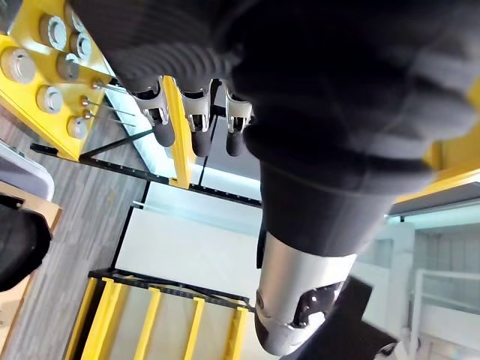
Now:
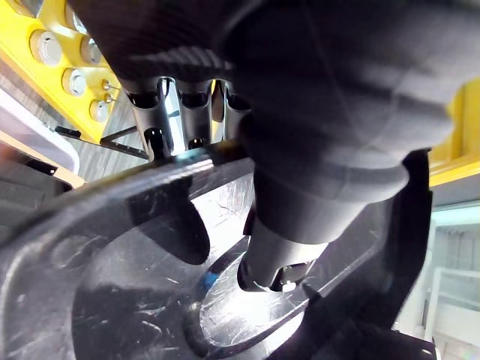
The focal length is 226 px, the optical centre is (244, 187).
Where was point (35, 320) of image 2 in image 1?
out of view
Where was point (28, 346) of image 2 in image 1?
out of view
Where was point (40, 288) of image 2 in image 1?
out of view
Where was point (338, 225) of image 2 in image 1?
on the gripper
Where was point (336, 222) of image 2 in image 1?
on the gripper
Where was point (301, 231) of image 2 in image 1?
on the gripper
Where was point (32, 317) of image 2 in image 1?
out of view
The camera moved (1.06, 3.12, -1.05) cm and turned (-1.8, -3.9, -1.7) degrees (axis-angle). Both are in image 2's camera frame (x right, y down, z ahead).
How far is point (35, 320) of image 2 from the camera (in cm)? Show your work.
Match in image 1: out of view, so can't triangulate
Depth by eye ≈ 8.6 cm
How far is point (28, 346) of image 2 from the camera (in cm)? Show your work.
Match in image 1: out of view, so can't triangulate
Depth by eye ≈ 8.7 cm
